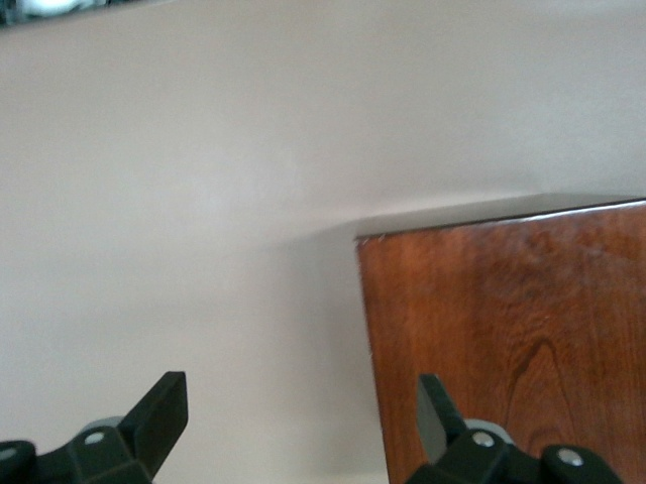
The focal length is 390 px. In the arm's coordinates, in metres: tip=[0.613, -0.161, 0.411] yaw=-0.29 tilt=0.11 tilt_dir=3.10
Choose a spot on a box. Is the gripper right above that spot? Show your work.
Box: at (505, 344)
Where the gripper would land: (349, 255)
Offset right in the image ≈ 0.153 m
Offset up in the image ≈ -0.055 m
Image right, in the arm's axes = (cos(yaw), sin(yaw)) = (cos(-0.29), sin(-0.29)) = (0.958, -0.286)
Image up, in the arm's axes = (-sin(yaw), cos(yaw)) = (0.286, 0.958)
Move = offset right · image right + offset up · image up = 0.153 · (0.958, -0.286) + (-0.055) · (0.286, 0.958) = (0.131, -0.096) m
Goal = tip + move = (0.613, -0.161) + (0.131, -0.096) = (0.744, -0.257) m
Length of the move = √(0.131² + (-0.096)²) = 0.162 m
Lined up (within 0.02 m)? 0.162 ≥ 0.02, so no
